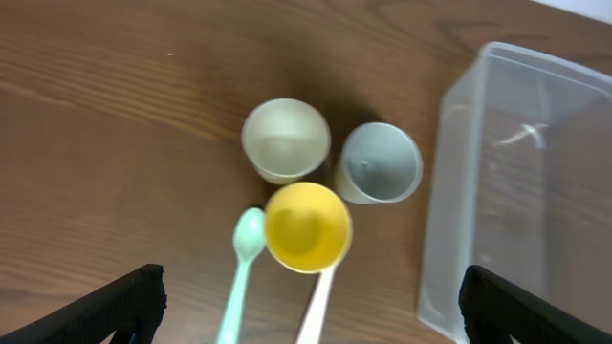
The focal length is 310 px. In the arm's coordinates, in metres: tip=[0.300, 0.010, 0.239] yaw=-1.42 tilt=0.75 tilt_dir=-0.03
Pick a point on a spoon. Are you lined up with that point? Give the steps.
Spoon: at (250, 237)
Spot straight below the gripper: (267, 266)
Error right in the image ~ -0.020 m
Error up in the image ~ 0.029 m
Image right, in the arm's axes = (cos(yaw), sin(yaw)) = (cos(-1.42), sin(-1.42)) = (0.150, -0.989)
Image up, in the arm's axes = (-sin(yaw), cos(yaw)) = (0.989, 0.150)
Move = error right * image right + error up * image up = -0.020 * (0.150, -0.989) + 0.029 * (0.989, 0.150) = (0.026, 0.024) m
Goal = tip + move = (0.300, 0.010) + (0.026, 0.024) = (0.326, 0.034) m
Length of the move = sqrt(0.026**2 + 0.024**2) = 0.035 m
Lined up (within 0.02 m)? 0.035 >= 0.02, so no
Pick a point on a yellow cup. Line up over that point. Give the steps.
Yellow cup: at (309, 225)
Spot straight below the gripper: (267, 266)
Error right in the image ~ 0.043 m
Error up in the image ~ 0.043 m
Image right, in the arm's axes = (cos(yaw), sin(yaw)) = (cos(-1.42), sin(-1.42)) = (0.150, -0.989)
Image up, in the arm's axes = (-sin(yaw), cos(yaw)) = (0.989, 0.150)
Move = error right * image right + error up * image up = 0.043 * (0.150, -0.989) + 0.043 * (0.989, 0.150) = (0.049, -0.036) m
Goal = tip + move = (0.300, 0.010) + (0.049, -0.036) = (0.349, -0.026) m
Length of the move = sqrt(0.049**2 + (-0.036)**2) = 0.061 m
Already lined up (within 0.02 m)? 0.061 >= 0.02, so no
